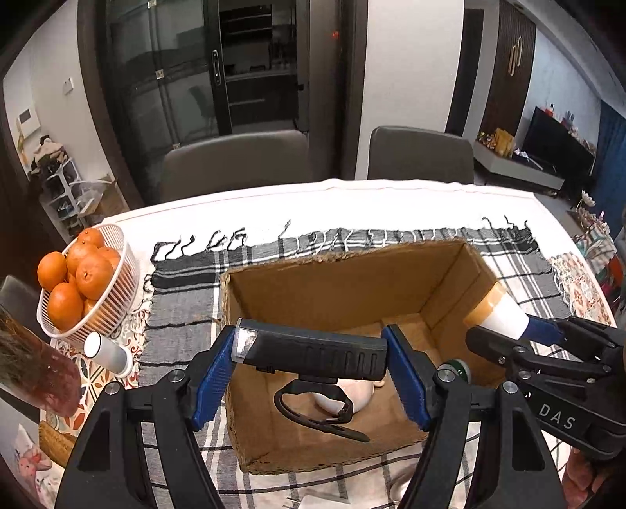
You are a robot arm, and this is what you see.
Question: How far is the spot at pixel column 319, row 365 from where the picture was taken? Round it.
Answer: 4in

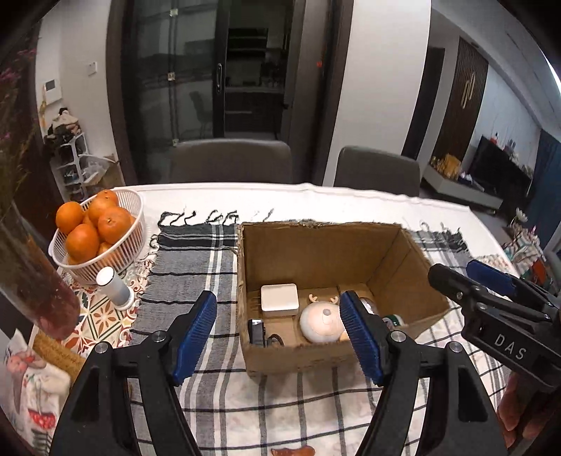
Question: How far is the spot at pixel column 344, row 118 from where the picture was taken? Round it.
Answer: 48in

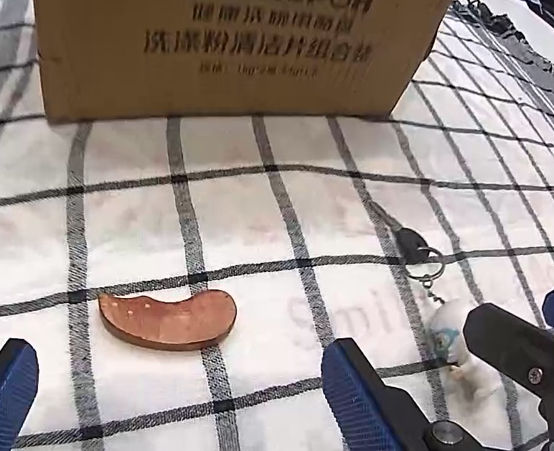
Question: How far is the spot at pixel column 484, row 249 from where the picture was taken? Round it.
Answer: 10in

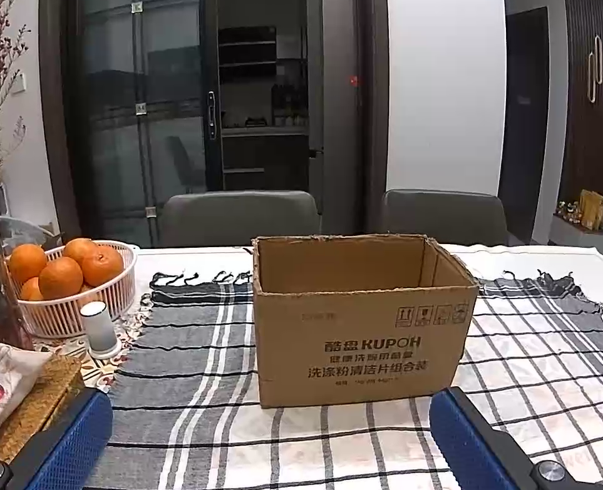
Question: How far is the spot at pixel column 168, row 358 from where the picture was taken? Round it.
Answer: 19in

